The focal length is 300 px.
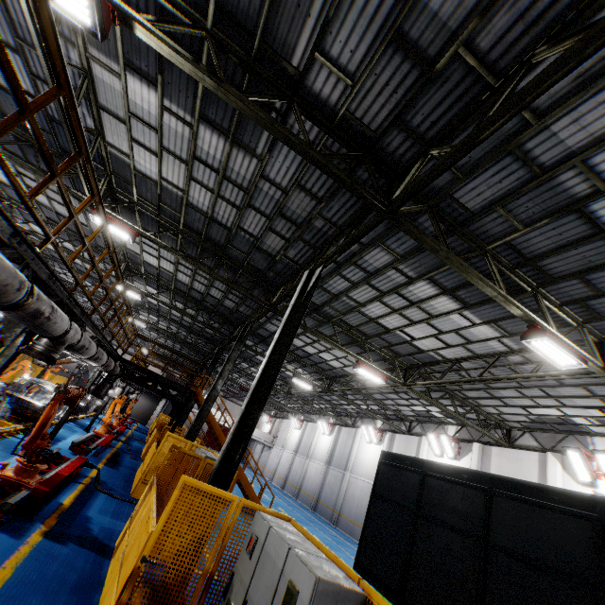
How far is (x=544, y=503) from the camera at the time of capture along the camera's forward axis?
19.7 feet

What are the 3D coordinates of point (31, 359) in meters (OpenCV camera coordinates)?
(-23.28, 4.92, 26.00)

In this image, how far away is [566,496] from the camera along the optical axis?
18.9 ft

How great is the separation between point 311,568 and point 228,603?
1.88 meters

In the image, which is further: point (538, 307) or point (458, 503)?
point (538, 307)

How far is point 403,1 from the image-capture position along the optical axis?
4473mm

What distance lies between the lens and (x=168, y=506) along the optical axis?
442 cm

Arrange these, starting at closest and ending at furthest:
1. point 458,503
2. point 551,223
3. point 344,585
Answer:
1. point 344,585
2. point 551,223
3. point 458,503

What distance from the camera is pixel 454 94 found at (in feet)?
17.0

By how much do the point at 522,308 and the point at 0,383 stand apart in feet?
46.3

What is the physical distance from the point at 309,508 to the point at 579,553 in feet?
93.2

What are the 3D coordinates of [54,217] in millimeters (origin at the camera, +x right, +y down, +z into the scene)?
(-13574, -4628, 16547)

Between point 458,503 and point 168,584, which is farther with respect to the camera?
point 458,503

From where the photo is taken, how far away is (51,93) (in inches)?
127

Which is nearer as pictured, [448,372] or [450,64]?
[450,64]

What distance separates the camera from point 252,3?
5176 millimetres

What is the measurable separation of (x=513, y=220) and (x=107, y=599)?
10.0 meters

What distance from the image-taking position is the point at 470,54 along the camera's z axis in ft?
15.2

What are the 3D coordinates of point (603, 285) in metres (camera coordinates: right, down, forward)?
(7.15, -0.42, 7.19)

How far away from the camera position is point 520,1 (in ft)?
13.3

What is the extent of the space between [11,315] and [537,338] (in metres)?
10.1

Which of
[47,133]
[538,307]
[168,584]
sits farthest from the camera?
[47,133]

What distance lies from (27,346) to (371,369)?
12.2 meters
